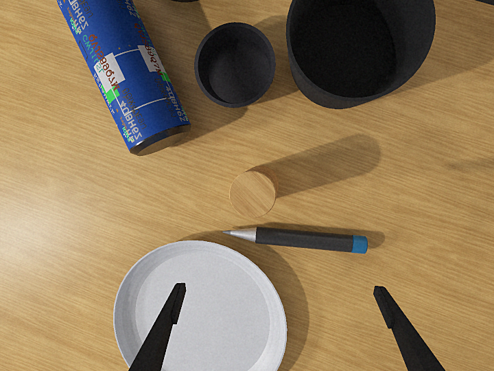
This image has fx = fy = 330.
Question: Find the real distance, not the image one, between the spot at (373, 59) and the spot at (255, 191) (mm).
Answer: 146

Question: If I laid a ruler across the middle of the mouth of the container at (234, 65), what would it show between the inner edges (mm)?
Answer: 57

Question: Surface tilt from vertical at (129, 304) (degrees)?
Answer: 54

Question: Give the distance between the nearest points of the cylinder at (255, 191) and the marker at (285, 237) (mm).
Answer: 20

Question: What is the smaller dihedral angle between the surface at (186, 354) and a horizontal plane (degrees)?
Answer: 0

